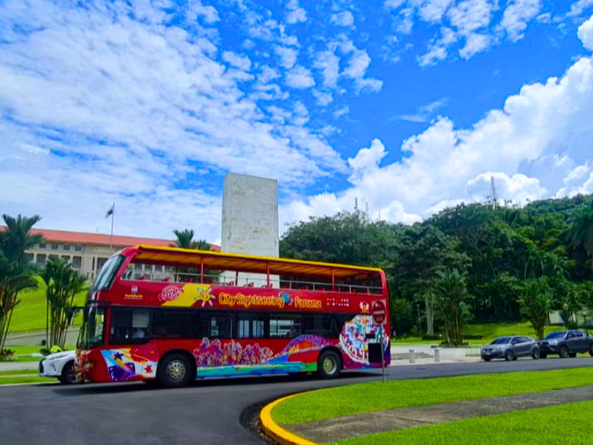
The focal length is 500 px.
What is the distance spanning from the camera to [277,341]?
678 inches

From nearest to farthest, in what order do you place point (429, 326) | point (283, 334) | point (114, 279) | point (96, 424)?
point (96, 424) < point (114, 279) < point (283, 334) < point (429, 326)

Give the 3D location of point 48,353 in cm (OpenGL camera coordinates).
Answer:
(-1329, -701, -2717)

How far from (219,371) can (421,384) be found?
645 centimetres

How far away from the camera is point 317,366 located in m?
18.0

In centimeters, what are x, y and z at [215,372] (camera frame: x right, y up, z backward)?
(-258, -478, -1592)

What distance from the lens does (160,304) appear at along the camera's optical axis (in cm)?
1526

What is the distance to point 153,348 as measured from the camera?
49.4ft

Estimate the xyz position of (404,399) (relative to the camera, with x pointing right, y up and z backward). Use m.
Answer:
(2.33, -3.79, -10.58)

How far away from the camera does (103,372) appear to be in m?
14.1

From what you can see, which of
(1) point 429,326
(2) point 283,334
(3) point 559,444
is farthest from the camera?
(1) point 429,326

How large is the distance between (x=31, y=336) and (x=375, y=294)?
48.7 meters

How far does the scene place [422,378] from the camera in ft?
51.9

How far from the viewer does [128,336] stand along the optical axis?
577 inches

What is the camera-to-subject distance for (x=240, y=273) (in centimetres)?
3092

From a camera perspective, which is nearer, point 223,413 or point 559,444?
point 559,444

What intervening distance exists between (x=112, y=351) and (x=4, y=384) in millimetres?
6898

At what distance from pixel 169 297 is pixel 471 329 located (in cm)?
5943

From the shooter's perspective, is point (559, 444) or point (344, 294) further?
point (344, 294)

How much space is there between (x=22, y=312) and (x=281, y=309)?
67077 millimetres

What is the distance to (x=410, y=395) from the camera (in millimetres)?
11189

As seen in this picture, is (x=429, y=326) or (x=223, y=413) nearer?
(x=223, y=413)

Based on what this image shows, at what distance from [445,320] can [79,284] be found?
28.1 meters
